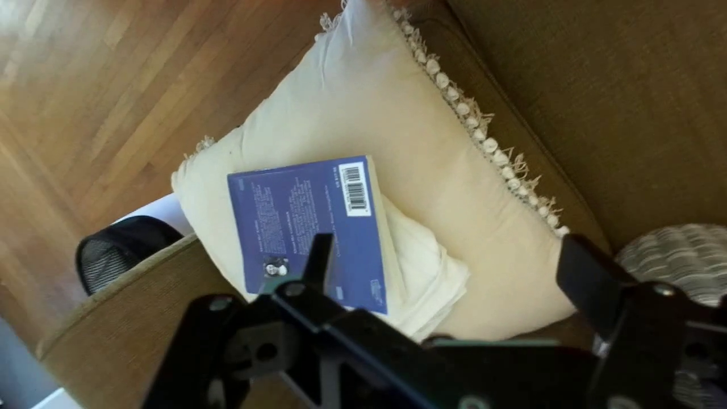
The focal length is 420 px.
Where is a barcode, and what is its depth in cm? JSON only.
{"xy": [354, 189], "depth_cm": 39.8}
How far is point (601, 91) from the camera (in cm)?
46.3
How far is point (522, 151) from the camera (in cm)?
50.1
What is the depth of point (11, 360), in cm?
274.7
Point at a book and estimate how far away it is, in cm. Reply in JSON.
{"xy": [299, 200], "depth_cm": 45.3}
